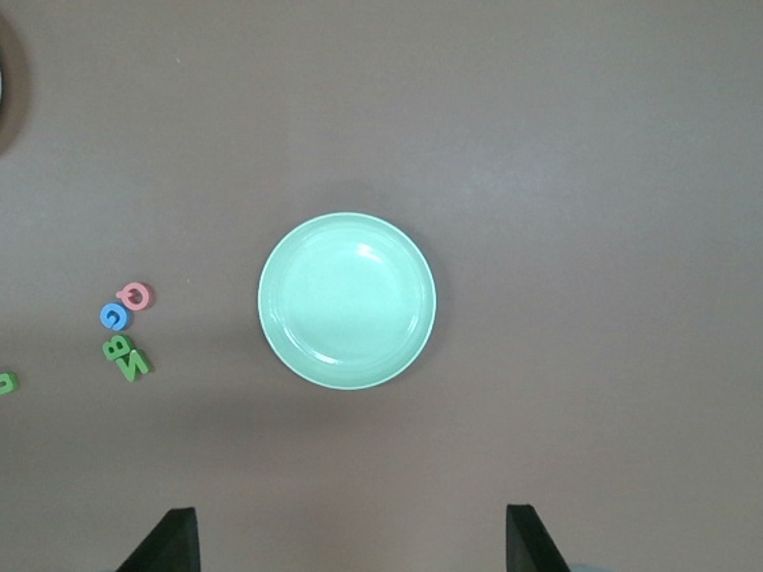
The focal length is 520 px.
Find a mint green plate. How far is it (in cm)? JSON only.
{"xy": [346, 293], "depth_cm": 60.2}
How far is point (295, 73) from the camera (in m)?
0.573
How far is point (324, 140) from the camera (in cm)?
58.3
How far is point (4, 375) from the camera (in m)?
0.629
